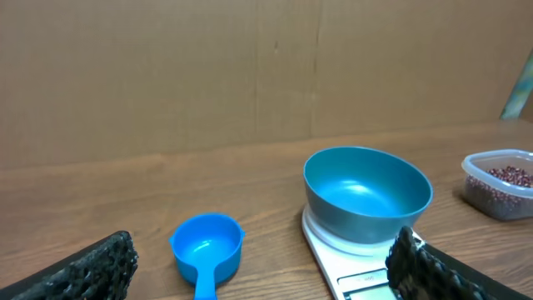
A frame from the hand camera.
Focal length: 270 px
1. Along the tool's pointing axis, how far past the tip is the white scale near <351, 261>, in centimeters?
17.5 centimeters.
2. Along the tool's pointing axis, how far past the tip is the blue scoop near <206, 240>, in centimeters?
21.5 centimeters.
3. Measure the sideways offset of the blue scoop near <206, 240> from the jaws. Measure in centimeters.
About 8.6 centimeters left.
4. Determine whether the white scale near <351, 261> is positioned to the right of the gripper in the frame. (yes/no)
Yes
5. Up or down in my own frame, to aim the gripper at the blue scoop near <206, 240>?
To aim directly at the blue scoop near <206, 240>, the end effector must shift, in its own frame, down.
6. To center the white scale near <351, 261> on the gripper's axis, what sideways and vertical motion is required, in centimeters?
It's 10.6 centimeters right and 20.4 centimeters down in the gripper's frame.
